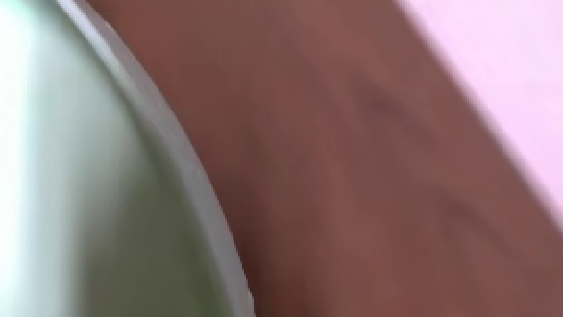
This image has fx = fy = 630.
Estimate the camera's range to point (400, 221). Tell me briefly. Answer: Relative to the camera, point (400, 221) sits at a depth of 38.5 cm.
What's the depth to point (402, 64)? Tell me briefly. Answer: In camera coordinates, point (402, 64) has a depth of 45.4 cm.
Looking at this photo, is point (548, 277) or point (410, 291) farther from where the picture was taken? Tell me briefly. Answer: Of point (548, 277) and point (410, 291), the camera is farther from point (548, 277).
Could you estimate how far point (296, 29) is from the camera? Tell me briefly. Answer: Point (296, 29) is at a depth of 40.5 cm.
